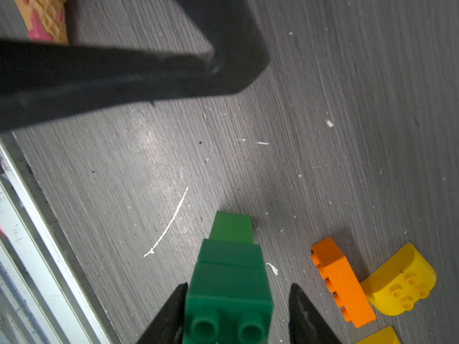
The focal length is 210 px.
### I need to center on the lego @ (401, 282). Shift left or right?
right

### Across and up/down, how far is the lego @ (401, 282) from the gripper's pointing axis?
136 millimetres right, 69 millimetres down

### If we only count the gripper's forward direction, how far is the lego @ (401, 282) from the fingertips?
60 millimetres

